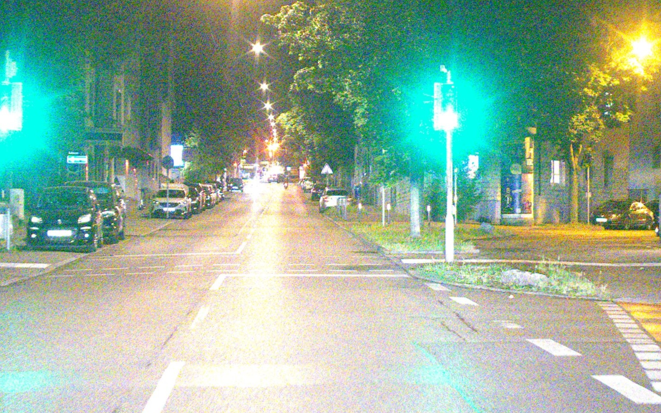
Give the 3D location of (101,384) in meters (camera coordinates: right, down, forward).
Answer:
(-1.75, 1.35, 11.88)

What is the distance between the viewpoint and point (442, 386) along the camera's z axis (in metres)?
12.0

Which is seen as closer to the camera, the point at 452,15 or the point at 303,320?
the point at 303,320

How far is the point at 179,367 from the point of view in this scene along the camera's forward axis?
13135 mm

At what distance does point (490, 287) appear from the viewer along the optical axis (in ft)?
78.0

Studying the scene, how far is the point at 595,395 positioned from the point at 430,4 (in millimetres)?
27047

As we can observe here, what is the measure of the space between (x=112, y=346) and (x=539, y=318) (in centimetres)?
576

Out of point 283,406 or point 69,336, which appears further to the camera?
point 69,336

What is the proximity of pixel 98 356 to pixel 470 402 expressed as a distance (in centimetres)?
431

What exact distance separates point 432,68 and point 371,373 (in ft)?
73.3

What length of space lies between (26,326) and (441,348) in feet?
16.4

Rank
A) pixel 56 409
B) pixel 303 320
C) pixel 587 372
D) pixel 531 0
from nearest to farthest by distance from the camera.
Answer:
1. pixel 56 409
2. pixel 587 372
3. pixel 303 320
4. pixel 531 0

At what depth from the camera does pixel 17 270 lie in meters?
28.5

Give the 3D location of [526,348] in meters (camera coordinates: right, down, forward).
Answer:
(1.84, 1.33, 14.60)

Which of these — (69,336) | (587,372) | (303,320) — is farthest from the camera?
(303,320)

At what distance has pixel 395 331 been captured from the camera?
16.6 m

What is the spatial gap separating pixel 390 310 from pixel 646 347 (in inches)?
185

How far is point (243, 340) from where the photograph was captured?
50.4 ft

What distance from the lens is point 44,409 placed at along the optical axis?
10731 millimetres

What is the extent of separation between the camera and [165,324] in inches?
671

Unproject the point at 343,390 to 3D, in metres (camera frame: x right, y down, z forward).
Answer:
(0.10, 1.37, 11.66)

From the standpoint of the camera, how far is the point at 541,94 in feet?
124

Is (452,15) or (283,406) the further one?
(452,15)
